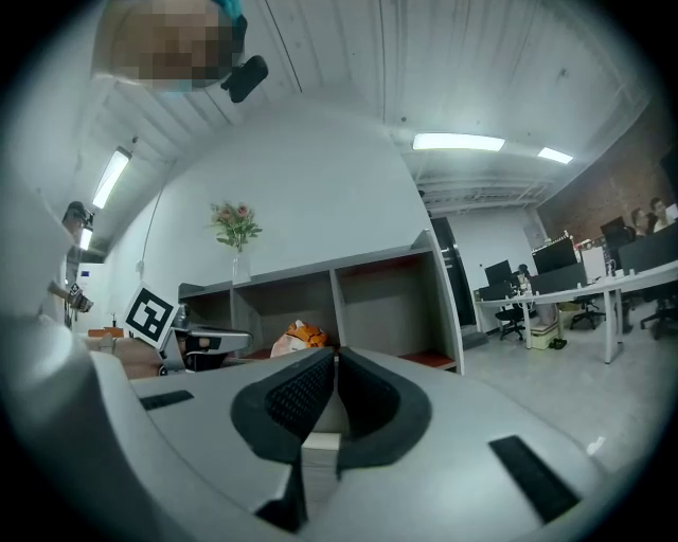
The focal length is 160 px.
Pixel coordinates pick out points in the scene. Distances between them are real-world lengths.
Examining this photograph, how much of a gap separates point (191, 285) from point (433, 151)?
2.801m

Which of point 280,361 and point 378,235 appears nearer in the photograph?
point 280,361

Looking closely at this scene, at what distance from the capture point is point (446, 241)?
10.201 ft

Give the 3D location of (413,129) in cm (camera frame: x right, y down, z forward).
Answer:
(87.5, -162.4, 140.1)

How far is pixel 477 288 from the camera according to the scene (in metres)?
2.670

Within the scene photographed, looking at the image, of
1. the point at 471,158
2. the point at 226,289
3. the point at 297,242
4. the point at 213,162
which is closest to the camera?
the point at 226,289

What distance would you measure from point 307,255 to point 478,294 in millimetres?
3533

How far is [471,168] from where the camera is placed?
193.6cm

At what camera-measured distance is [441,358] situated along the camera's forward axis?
33.5 centimetres

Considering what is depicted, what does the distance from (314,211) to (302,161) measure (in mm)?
315

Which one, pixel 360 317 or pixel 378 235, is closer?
pixel 360 317

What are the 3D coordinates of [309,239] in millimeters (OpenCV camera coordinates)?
(-103, -108, 571)

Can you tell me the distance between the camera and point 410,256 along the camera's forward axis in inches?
15.00

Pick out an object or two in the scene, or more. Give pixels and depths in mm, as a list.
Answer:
- ceiling strip lights [458, 141]: 1107 mm

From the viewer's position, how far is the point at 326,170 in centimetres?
63.2

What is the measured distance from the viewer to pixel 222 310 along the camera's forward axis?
0.536 meters

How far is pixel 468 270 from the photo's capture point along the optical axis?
110.11 inches

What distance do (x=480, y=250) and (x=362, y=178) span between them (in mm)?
3718
